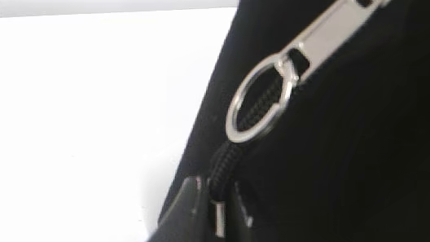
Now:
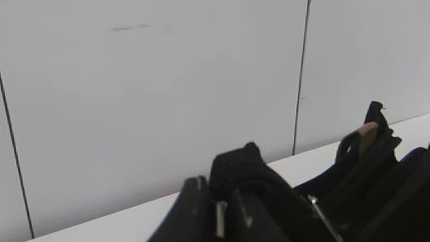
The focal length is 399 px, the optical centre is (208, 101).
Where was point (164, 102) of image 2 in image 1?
out of view
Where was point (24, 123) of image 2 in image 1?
out of view
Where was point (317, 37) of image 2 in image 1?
out of view
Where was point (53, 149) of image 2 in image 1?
out of view
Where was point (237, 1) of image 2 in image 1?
out of view
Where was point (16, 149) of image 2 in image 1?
out of view
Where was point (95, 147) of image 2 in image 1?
out of view
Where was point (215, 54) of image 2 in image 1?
out of view
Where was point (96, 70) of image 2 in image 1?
out of view
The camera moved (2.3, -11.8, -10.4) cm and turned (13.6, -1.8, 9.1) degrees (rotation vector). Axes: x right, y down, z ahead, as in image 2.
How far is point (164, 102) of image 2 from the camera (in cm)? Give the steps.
Same point in image 1: out of view, so can't triangulate
Depth ≈ 51.6 cm
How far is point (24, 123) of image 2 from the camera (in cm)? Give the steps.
Same point in image 1: out of view, so can't triangulate
Depth ≈ 43.6 cm
